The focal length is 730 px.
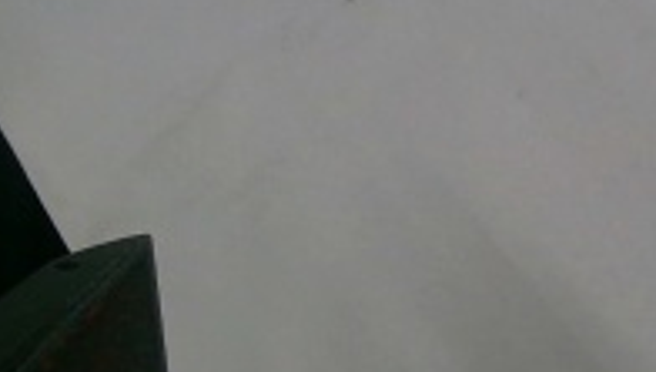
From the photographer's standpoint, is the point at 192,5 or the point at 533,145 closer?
the point at 533,145

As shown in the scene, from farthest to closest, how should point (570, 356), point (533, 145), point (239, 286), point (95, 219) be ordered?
1. point (95, 219)
2. point (239, 286)
3. point (533, 145)
4. point (570, 356)

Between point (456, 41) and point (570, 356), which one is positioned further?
point (456, 41)

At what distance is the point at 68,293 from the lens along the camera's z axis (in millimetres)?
82

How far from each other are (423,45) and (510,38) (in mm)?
26

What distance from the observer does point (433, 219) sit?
7.94 inches

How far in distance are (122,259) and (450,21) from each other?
0.153 m

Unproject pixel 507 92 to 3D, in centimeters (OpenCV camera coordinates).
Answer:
(5.1, -2.7, 20.4)

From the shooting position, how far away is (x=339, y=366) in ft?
0.654

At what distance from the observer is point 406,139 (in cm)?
21.2

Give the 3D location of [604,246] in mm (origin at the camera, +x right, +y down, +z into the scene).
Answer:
(72, 16, 182)

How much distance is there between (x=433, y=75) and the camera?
0.704 ft

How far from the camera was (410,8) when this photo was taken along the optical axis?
224 mm

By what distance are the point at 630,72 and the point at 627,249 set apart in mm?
50

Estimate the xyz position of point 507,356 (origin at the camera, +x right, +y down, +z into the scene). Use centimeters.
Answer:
(4.7, 4.4, 18.3)

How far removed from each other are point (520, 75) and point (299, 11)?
76mm

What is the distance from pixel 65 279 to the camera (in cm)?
8.6

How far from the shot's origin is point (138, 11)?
26.4 cm

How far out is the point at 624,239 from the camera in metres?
0.180

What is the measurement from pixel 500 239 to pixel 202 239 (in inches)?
3.58

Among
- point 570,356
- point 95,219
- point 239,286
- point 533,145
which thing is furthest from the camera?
point 95,219

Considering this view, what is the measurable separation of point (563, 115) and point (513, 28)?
32 millimetres
